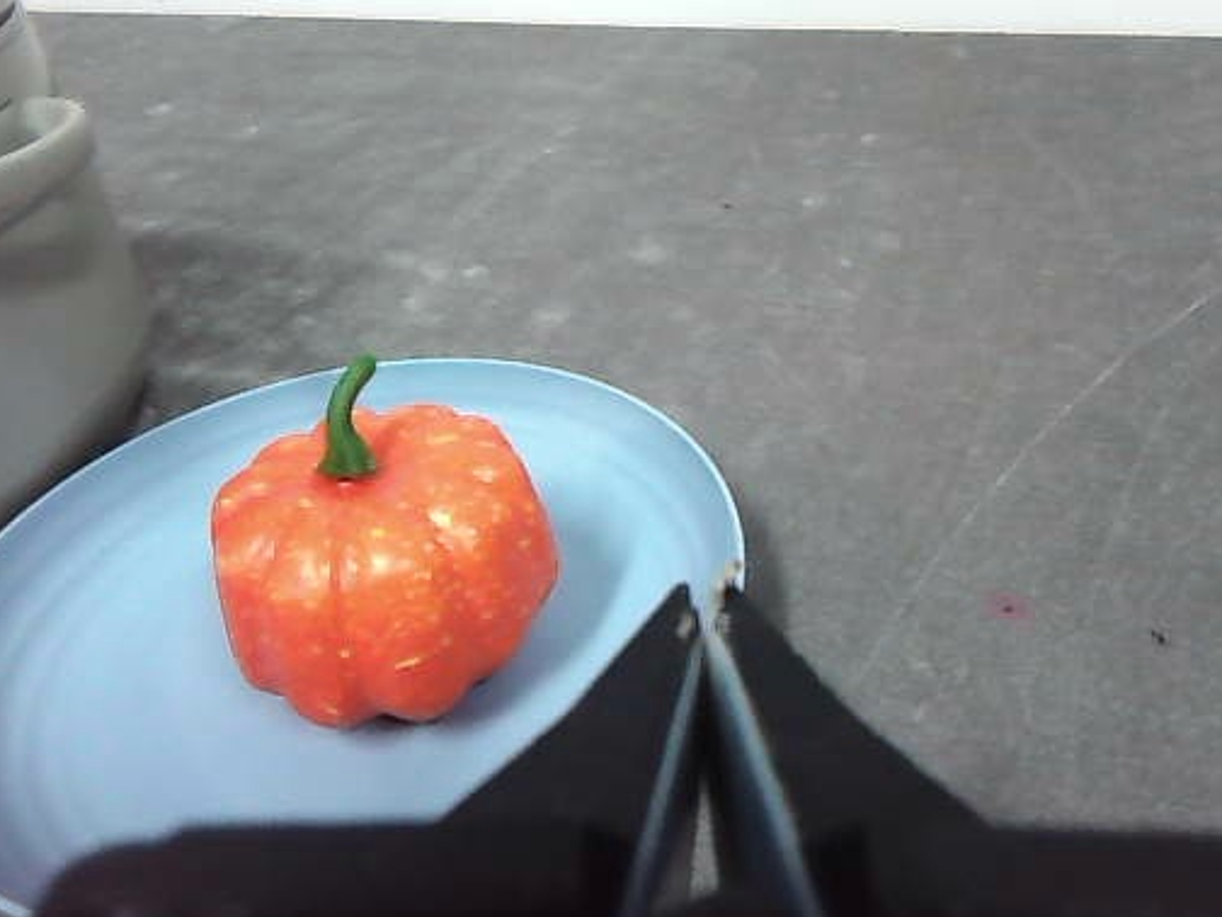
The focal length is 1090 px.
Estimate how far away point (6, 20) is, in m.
0.306
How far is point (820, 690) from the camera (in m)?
0.101
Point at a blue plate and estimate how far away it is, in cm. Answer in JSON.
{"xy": [614, 479], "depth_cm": 33.0}
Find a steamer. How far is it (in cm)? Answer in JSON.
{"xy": [6, 287], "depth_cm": 28.2}
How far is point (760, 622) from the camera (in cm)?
11.5
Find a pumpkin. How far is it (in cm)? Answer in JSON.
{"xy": [384, 561], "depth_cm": 23.8}
